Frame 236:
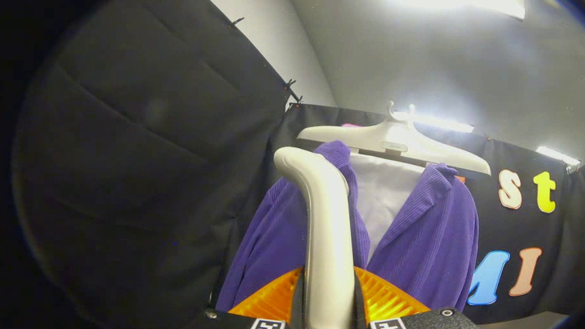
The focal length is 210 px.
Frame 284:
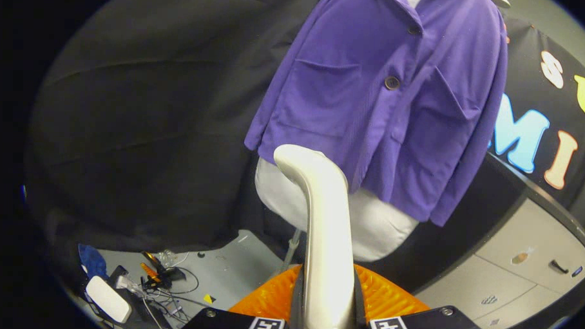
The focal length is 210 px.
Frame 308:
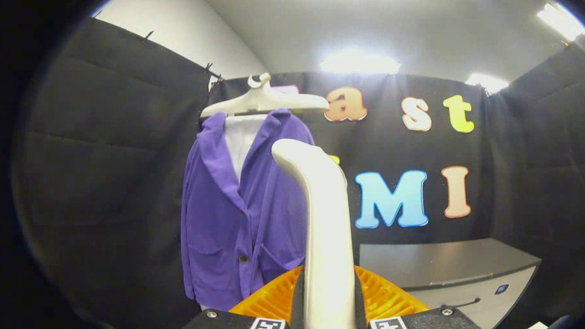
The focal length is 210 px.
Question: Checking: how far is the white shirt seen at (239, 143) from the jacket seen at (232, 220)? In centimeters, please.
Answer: 21.0 centimetres

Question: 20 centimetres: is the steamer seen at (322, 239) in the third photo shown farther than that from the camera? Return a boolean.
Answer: false

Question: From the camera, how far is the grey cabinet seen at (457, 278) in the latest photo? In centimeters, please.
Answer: 27.9 centimetres

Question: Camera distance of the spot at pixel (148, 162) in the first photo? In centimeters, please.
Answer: 57.8 centimetres

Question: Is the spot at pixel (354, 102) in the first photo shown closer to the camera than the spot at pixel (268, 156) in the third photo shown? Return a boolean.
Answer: false

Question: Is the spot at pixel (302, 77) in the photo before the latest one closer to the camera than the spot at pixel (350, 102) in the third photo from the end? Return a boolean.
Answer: true

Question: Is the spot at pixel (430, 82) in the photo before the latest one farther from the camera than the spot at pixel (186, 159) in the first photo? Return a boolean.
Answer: false

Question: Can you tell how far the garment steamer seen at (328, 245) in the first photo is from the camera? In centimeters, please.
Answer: 11.9 centimetres

